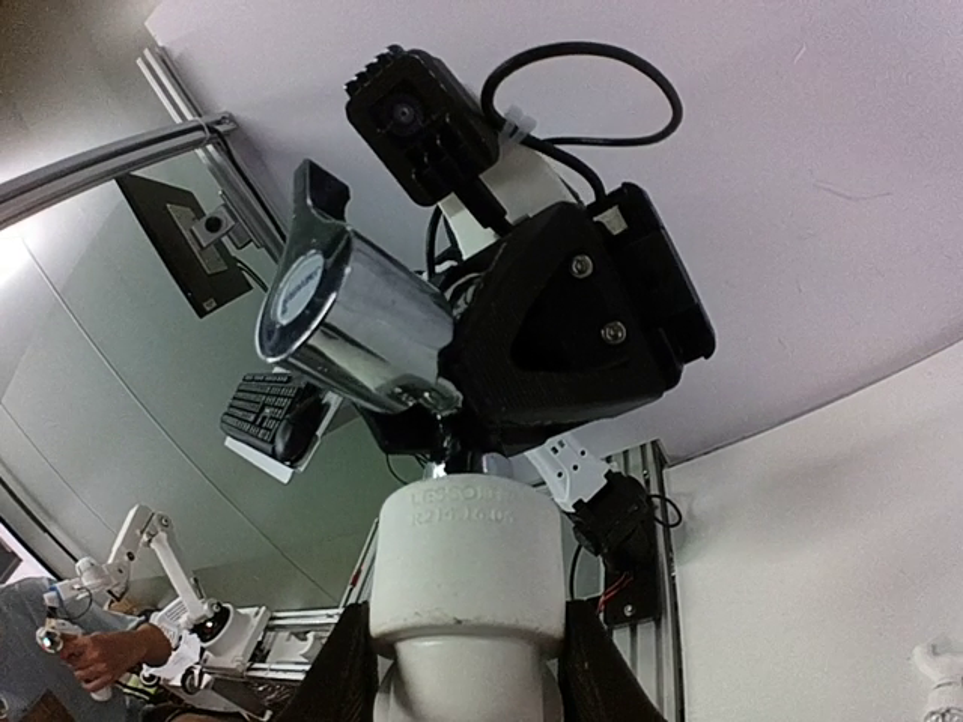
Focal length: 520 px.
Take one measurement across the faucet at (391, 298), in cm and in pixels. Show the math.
Actual size: about 3.6 cm
Endpoints: (279, 269), (452, 314)
Size in pixels = sqrt((452 - 279)^2 + (314 - 269)^2) = 179 px
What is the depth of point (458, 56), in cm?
51.2
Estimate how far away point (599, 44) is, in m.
0.317
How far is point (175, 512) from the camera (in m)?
1.785
